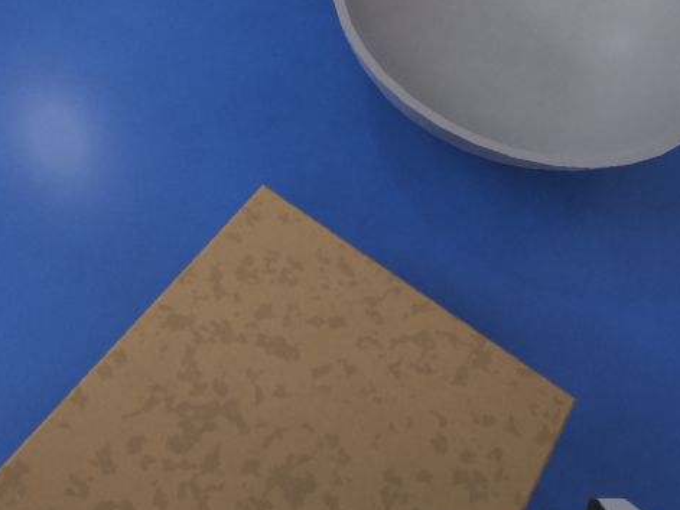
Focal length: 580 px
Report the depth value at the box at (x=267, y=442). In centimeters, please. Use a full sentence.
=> Relative to the camera, the box at (x=267, y=442) sits at a depth of 9.9cm.
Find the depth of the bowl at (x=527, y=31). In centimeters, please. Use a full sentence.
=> In camera coordinates, the bowl at (x=527, y=31) has a depth of 19.9cm.
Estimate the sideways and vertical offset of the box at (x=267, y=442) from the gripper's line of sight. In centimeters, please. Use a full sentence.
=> Centering the claw on the box at (x=267, y=442) means moving it 0.2cm right and 0.5cm up.
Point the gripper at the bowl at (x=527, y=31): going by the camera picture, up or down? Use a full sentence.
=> Going by the hand-eye camera, the hand must shift toward the bowl at (x=527, y=31) up.
